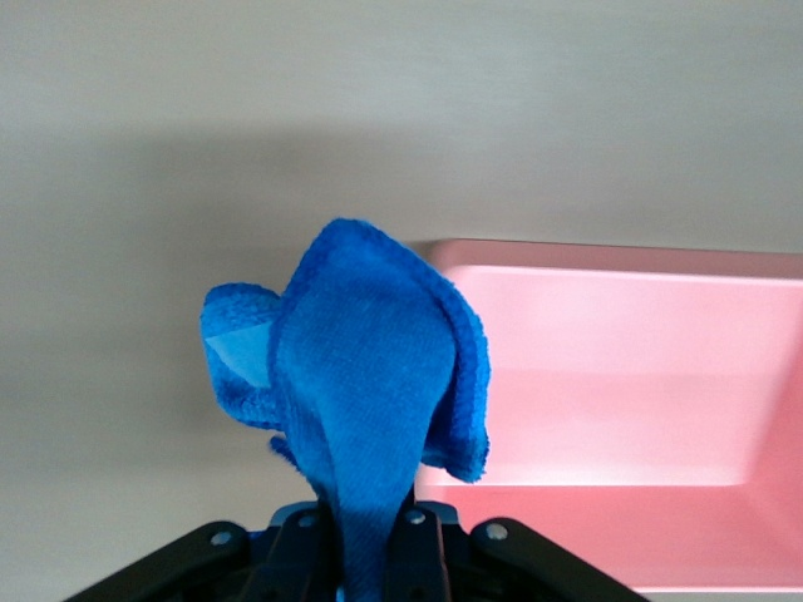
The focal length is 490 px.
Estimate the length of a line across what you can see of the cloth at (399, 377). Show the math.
Real size ≈ 8.8 cm
Opposite edges: (281, 453), (480, 325)
Apparent size = √((480 − 281)² + (453 − 325)²) = 237 px
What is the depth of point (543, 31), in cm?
29.3
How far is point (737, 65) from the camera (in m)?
0.307
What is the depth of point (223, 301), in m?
0.167
